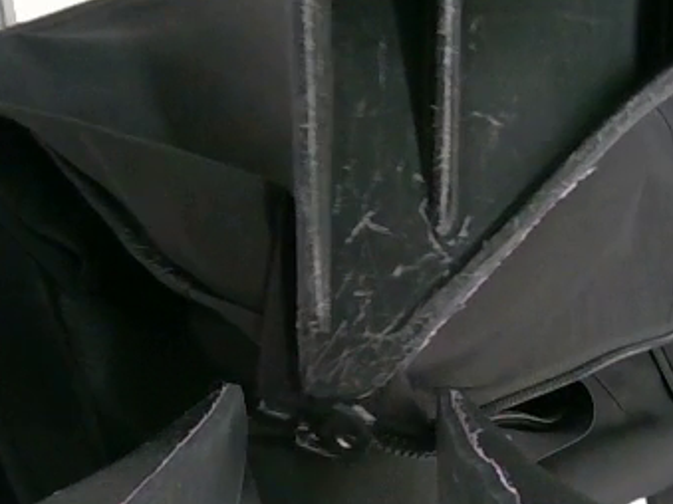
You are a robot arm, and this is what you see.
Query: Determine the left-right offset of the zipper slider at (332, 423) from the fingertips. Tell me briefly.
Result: Roughly 0.1 cm left for the zipper slider at (332, 423).
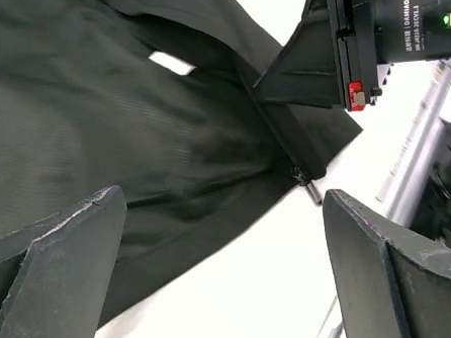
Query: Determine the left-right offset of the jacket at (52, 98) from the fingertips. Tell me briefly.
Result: Roughly 13.2 cm left for the jacket at (52, 98).
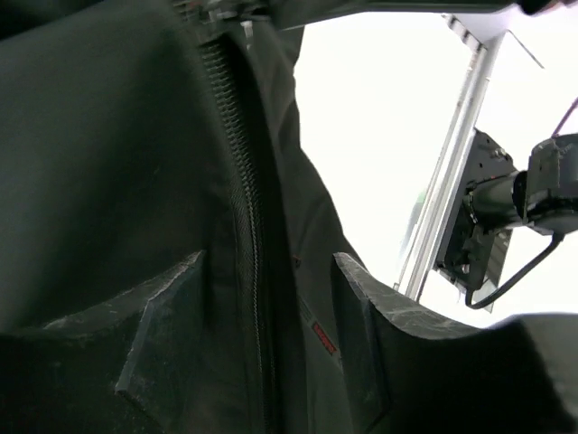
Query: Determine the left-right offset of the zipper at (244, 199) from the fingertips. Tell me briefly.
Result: Roughly 0.9 cm left for the zipper at (244, 199).
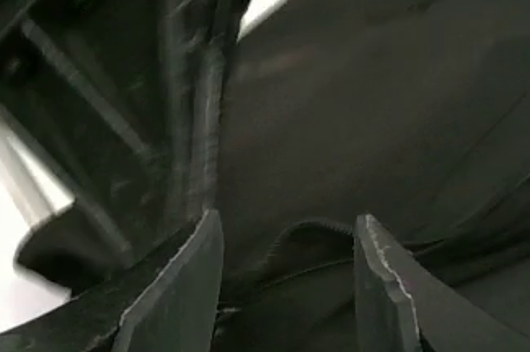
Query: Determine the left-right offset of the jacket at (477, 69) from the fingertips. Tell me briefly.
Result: Roughly 10.0 cm right for the jacket at (477, 69).
